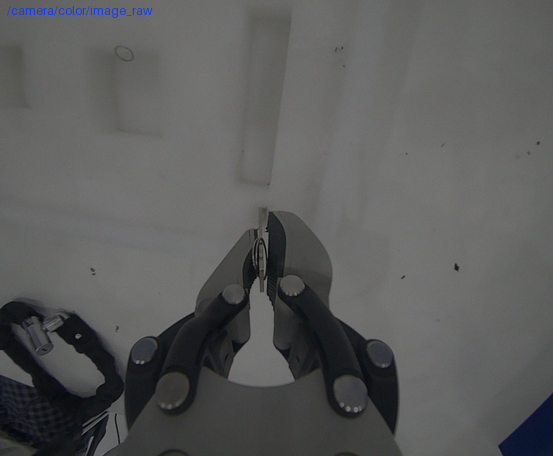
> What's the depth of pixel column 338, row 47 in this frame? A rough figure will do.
12 centimetres
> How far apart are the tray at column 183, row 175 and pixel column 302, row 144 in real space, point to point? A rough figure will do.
8 centimetres
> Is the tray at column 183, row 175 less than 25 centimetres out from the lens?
yes
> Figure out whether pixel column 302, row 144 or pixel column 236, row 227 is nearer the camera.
pixel column 302, row 144
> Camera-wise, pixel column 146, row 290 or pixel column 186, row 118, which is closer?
pixel column 186, row 118
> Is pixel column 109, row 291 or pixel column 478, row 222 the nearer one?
pixel column 478, row 222
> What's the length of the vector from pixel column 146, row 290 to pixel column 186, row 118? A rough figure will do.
18 centimetres
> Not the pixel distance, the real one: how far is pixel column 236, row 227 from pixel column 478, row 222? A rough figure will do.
19 centimetres
